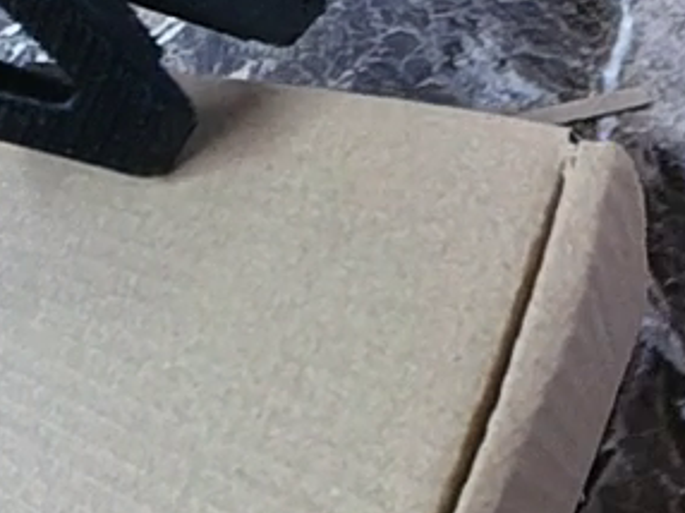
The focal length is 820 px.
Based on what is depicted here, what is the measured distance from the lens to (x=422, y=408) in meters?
0.09

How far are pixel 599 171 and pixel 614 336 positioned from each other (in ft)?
0.08

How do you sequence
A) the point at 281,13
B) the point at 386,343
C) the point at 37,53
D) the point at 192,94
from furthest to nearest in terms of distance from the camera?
the point at 37,53 > the point at 281,13 > the point at 192,94 > the point at 386,343

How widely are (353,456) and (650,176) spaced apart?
0.10 meters

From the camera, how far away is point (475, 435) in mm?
85

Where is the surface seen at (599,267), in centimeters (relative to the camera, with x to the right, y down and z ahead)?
(2.9, 0.1, 9.1)

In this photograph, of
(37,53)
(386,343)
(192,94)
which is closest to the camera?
(386,343)

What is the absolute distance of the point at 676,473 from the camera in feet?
0.43

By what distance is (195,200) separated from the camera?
0.11 metres

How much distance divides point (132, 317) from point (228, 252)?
1.6 cm

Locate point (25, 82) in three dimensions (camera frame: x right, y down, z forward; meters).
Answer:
(-0.044, -0.025, 0.108)

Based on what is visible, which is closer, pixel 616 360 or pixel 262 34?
pixel 616 360

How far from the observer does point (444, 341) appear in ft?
0.29

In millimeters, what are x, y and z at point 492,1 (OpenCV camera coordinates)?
(36, -60, 186)

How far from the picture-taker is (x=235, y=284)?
0.337ft

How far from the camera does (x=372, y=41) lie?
0.641 feet

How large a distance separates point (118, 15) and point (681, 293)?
0.351 feet

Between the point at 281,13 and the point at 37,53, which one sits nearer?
the point at 281,13

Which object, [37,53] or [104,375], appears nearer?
[104,375]

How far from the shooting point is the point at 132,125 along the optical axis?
0.11 metres

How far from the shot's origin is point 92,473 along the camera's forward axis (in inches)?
3.98

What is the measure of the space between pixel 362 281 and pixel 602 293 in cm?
2.8
